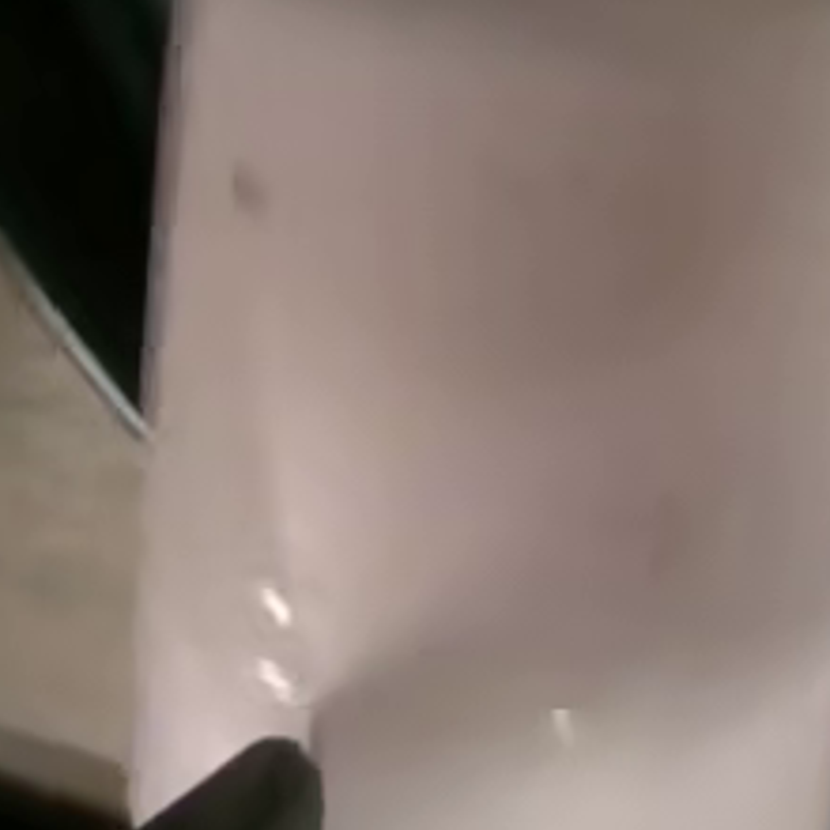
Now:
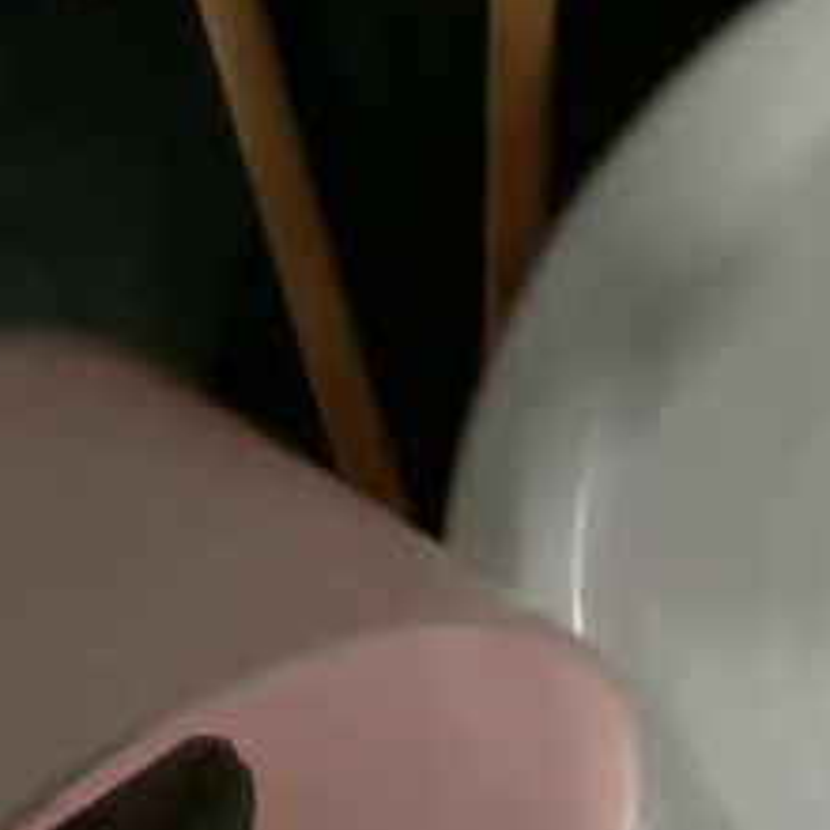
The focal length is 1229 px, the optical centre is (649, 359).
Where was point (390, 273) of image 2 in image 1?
out of view
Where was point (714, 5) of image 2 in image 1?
out of view
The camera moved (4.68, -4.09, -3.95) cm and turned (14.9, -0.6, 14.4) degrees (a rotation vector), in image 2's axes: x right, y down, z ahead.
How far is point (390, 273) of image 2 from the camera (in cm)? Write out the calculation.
Same point in image 1: out of view, so can't triangulate
Depth ≈ 15.9 cm
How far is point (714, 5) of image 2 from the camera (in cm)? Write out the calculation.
Same point in image 1: out of view, so can't triangulate
Depth ≈ 14.2 cm
